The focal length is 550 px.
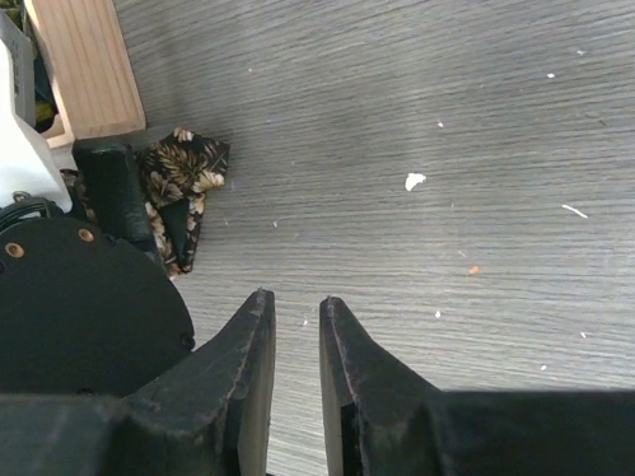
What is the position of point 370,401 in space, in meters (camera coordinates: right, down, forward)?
(0.008, 0.023, 0.078)

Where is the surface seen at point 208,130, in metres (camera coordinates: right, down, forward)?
(-0.059, -0.058, 0.294)

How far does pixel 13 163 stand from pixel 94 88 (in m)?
0.12

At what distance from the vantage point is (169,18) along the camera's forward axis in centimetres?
28.4

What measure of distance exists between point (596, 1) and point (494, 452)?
0.642 feet

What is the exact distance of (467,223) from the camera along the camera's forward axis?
233 millimetres

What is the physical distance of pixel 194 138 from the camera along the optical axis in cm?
29.0

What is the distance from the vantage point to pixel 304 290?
11.54 inches

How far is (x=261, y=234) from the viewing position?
0.975 feet

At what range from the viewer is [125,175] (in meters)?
0.23

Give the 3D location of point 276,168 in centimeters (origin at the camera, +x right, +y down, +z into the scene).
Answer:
(-2.0, -3.5, 27.7)

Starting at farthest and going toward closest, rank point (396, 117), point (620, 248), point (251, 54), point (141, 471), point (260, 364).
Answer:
point (251, 54), point (396, 117), point (620, 248), point (260, 364), point (141, 471)

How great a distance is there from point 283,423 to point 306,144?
0.574ft

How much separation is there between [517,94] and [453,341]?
113 millimetres

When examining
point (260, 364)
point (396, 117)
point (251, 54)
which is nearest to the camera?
point (260, 364)

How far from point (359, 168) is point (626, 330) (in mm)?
127

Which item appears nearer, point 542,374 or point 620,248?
point 620,248

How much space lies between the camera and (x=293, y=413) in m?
0.33

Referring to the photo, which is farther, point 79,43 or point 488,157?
point 79,43

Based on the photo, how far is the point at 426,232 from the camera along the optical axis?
244 millimetres

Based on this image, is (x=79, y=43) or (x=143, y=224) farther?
(x=79, y=43)

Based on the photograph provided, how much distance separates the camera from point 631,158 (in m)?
0.19
